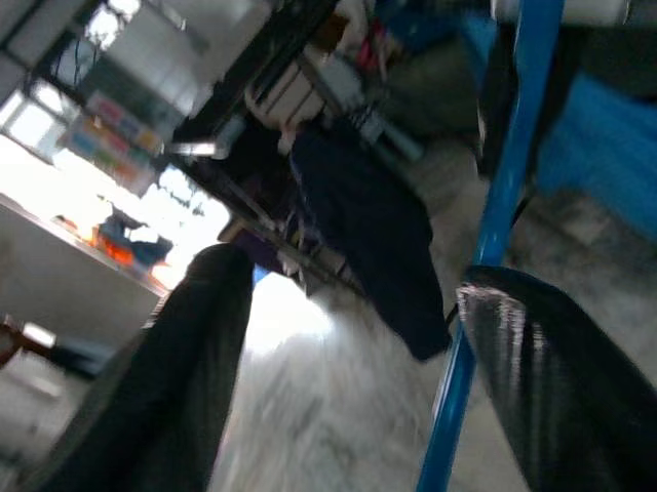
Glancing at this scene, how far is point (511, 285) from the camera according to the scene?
79 millimetres

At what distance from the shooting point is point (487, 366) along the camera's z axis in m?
0.09

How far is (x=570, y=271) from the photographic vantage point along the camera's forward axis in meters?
1.00

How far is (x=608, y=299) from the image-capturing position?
0.90 m

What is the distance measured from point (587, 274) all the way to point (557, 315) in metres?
1.05

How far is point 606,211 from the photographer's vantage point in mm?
1026

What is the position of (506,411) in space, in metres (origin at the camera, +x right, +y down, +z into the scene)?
(0.032, 0.031, 0.078)

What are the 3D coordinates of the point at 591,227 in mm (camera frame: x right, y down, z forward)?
(636, -43, 1030)

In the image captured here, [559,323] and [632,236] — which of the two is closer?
[559,323]

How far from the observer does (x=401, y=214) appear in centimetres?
91.1

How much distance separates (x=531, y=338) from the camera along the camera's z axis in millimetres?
70

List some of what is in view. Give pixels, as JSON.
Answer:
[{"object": "bar", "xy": [502, 206]}]

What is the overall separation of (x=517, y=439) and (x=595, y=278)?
1.03 meters

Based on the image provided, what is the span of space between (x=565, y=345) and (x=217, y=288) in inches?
2.36

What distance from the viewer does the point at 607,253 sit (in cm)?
95.6

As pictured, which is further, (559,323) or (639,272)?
(639,272)

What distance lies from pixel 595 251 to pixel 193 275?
3.636ft
